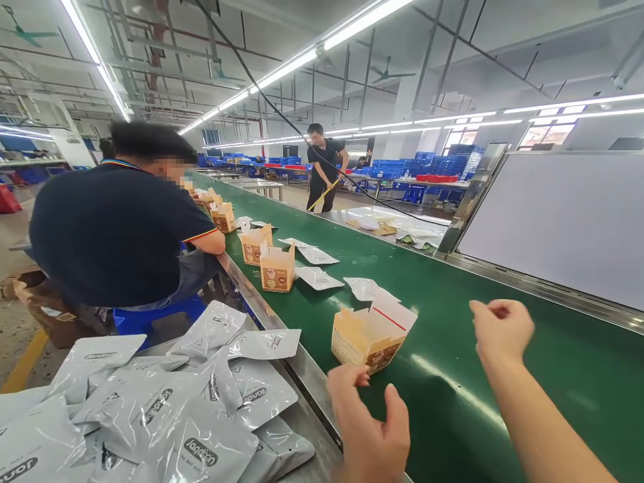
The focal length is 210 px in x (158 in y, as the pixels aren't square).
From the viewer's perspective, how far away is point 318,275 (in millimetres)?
612

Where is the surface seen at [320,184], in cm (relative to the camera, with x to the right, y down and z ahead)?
(-3.3, -100.5, 282.4)

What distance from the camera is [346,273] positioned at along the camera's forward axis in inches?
26.06

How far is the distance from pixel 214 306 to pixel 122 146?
668mm

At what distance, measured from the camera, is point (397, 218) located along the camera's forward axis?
1292 millimetres

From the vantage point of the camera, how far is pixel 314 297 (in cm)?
57.1

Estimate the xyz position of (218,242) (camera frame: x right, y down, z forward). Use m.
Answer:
(-0.361, 0.003, 0.720)

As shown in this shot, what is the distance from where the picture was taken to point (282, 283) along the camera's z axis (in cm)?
53.0

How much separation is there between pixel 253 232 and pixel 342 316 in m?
0.462

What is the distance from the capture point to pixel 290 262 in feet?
1.736

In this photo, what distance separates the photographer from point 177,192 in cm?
65.9

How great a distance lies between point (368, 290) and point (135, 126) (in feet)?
2.856

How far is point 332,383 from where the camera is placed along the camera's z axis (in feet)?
0.747

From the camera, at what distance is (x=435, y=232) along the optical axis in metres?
1.123

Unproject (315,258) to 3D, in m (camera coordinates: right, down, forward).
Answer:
(-0.025, 0.076, 0.704)
